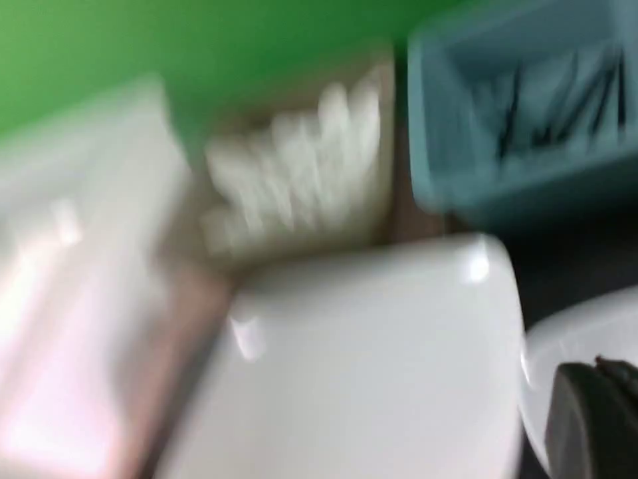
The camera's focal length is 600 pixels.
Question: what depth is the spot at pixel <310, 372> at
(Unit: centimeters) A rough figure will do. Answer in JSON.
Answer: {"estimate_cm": 42}

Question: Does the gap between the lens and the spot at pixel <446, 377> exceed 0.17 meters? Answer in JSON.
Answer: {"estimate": true}

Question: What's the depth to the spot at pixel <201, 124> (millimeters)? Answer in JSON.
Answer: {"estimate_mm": 638}

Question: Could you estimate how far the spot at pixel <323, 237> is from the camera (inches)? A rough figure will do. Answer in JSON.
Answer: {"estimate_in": 19}

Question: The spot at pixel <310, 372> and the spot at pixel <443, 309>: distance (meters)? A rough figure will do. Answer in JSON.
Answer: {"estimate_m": 0.10}

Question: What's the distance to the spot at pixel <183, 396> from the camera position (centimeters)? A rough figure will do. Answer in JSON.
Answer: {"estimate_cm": 45}

